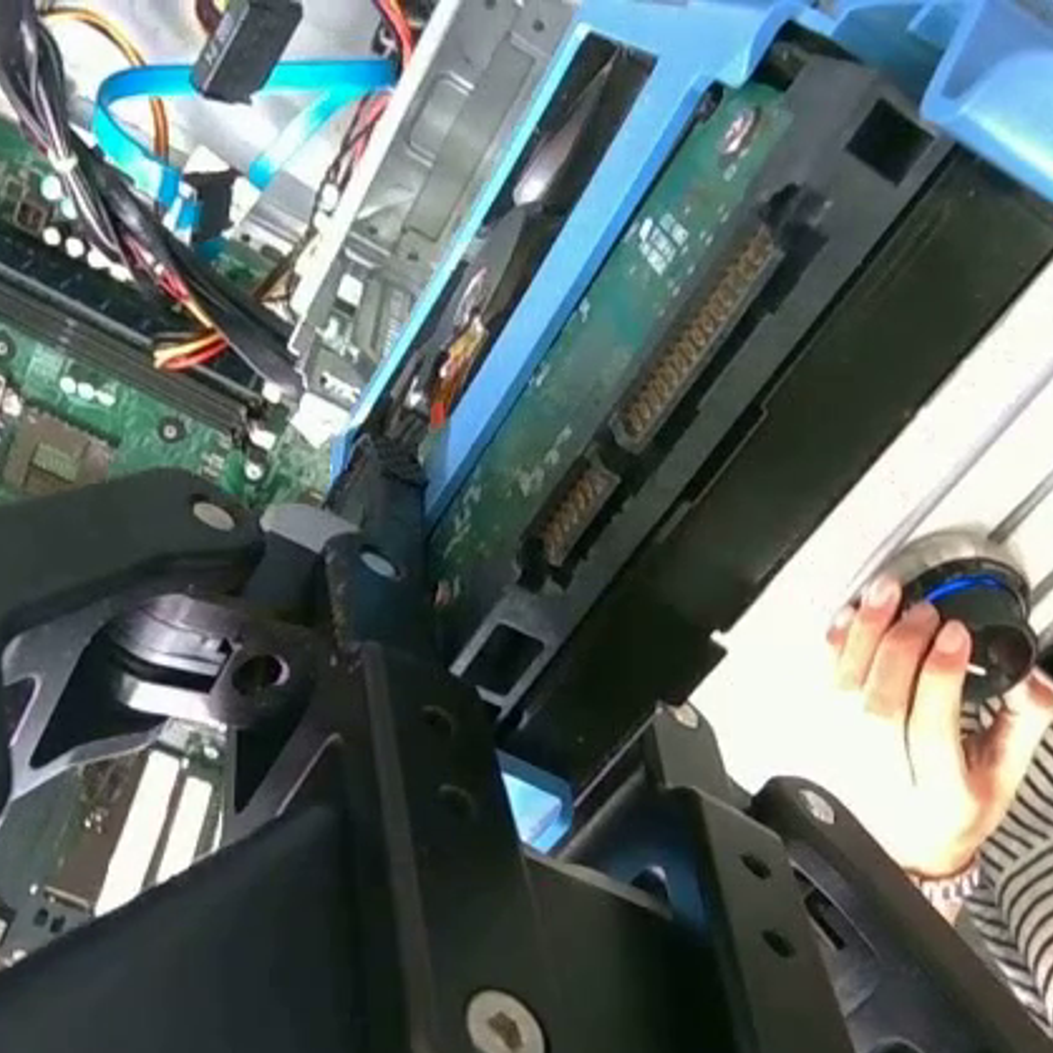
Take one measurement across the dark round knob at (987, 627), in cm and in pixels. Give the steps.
Real span ≈ 6.0 cm
Opposite edges: (944, 563), (1021, 678)
Span in the image = √((1021 − 944)² + (678 − 563)²) = 138 px
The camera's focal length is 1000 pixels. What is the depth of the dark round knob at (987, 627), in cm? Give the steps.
Depth = focal length × real span ÷ span in the image = 1000 × 6.0 ÷ 138 = 43.5 cm
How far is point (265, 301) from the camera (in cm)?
34.3
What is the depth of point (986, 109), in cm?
8.7
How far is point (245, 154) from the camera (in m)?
0.38
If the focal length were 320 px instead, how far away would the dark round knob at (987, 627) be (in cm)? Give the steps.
Depth = focal length × real span ÷ span in the image = 320 × 6.0 ÷ 138 = 13.9 cm
